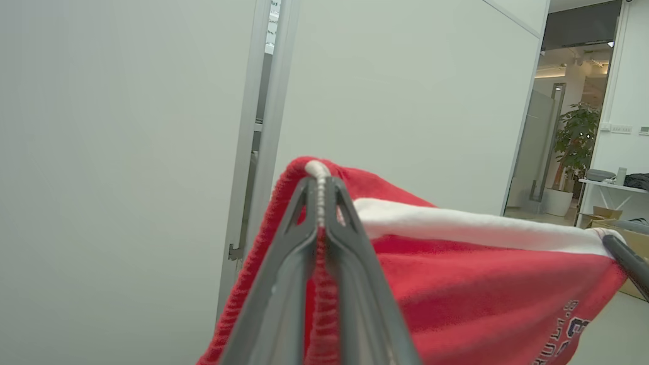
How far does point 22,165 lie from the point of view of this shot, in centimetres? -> Approx. 41.9 cm.
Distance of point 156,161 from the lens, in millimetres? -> Approx. 518 mm.
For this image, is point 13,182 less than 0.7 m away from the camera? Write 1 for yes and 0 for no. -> 1
